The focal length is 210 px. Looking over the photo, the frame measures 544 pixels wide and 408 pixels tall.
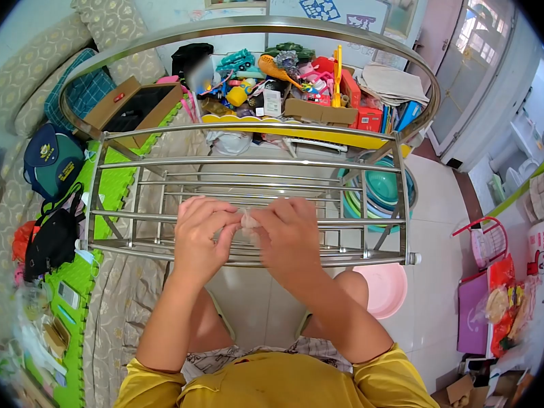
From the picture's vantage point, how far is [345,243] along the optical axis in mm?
611

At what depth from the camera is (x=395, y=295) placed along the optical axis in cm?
85.5

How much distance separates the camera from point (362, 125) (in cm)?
96.1

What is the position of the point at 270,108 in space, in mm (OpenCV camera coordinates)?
(-4, -486, 982)

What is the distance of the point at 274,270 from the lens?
23.7 cm

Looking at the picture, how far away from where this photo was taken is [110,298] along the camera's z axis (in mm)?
455

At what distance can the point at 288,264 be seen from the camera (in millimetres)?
227

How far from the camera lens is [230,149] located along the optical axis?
1.235 m

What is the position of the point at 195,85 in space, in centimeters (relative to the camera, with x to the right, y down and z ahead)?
(-37.0, -58.1, 85.2)

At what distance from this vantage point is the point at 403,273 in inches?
33.94

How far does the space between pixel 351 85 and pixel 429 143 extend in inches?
59.47

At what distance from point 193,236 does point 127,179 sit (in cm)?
57.7

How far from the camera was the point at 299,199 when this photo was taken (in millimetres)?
266

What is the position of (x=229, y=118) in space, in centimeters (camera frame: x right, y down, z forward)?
(-21.2, -42.7, 96.8)
